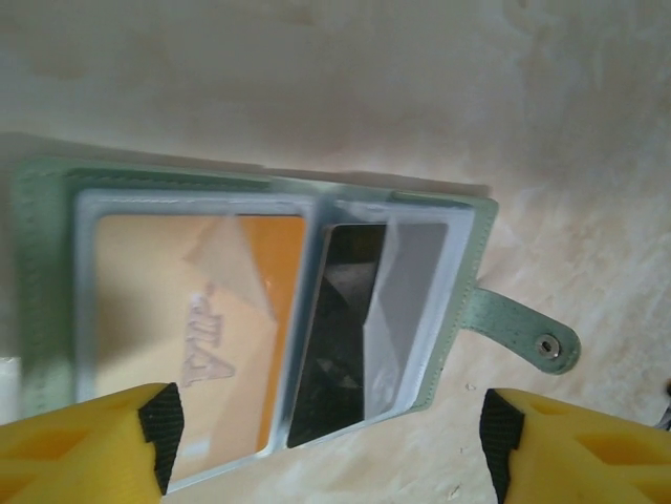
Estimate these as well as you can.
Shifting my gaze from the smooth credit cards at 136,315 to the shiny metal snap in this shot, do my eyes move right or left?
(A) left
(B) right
B

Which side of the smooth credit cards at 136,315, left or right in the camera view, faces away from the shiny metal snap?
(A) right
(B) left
B

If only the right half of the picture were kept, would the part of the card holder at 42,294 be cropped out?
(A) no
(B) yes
B

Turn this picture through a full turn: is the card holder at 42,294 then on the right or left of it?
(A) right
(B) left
B

